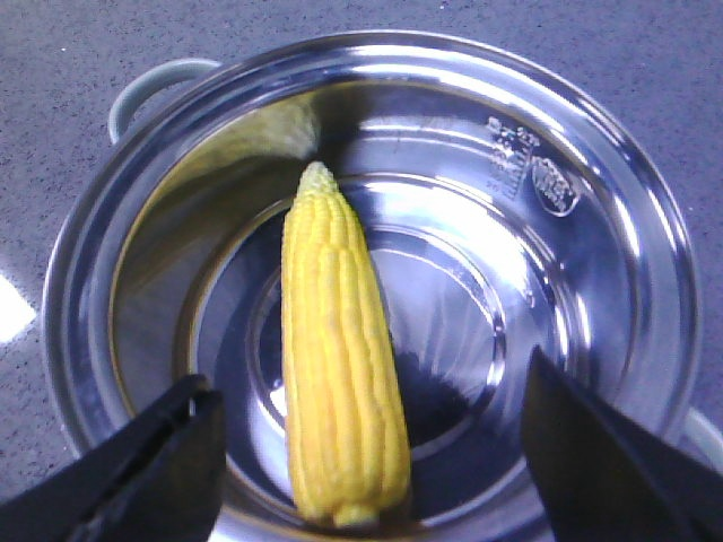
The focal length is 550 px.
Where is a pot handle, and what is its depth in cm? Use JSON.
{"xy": [159, 78], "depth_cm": 27.5}
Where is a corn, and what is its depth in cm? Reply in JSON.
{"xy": [347, 443], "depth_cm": 20.5}
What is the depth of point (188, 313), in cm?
26.3
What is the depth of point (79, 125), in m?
0.426
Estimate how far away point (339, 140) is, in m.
0.280
